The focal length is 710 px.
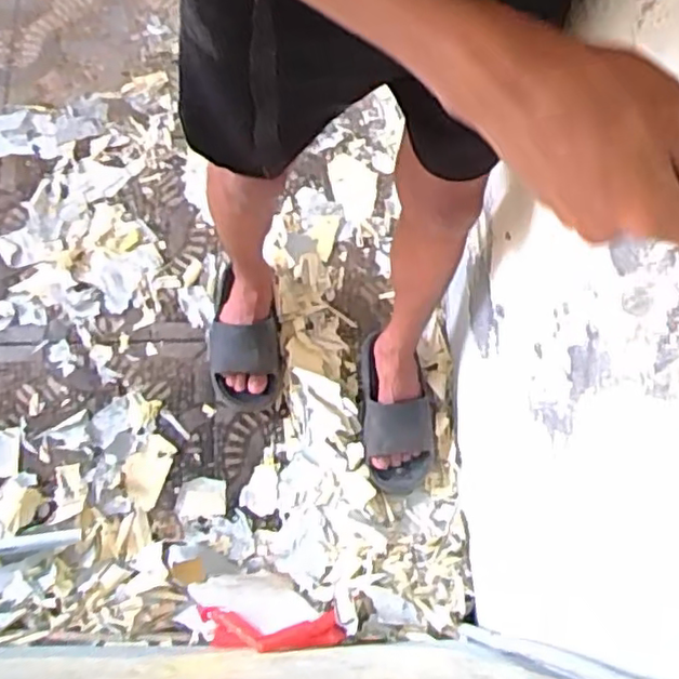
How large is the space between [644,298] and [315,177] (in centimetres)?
85.9

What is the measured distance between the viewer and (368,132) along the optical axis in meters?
1.322

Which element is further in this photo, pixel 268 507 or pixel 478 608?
pixel 268 507

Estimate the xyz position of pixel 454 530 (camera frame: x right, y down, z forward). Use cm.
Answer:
(17.1, 28.4, 106.0)

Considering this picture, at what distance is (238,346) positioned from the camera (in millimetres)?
1132

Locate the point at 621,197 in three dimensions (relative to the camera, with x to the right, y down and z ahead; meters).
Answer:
(0.116, -0.059, 0.294)

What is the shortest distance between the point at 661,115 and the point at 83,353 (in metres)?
1.068

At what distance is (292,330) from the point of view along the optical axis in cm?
118.7

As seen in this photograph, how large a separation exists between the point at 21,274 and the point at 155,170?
29.5 cm

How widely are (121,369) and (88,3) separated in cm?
71.3

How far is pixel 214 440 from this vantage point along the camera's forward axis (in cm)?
114.9

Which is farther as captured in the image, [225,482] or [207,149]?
[225,482]

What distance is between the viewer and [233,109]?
0.631 m

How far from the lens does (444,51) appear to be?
29.7cm

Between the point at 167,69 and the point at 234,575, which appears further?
the point at 167,69

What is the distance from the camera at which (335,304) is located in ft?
4.022

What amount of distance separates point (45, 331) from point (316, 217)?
0.500m

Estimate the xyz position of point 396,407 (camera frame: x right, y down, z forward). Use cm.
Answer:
(8.9, 10.6, 111.8)

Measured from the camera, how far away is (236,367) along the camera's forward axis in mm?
1128

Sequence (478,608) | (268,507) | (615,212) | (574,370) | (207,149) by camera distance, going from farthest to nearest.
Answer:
(268,507)
(478,608)
(207,149)
(574,370)
(615,212)

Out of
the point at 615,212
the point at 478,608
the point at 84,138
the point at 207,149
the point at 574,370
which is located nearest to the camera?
the point at 615,212

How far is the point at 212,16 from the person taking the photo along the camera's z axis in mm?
561

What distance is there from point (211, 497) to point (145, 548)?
12.2cm
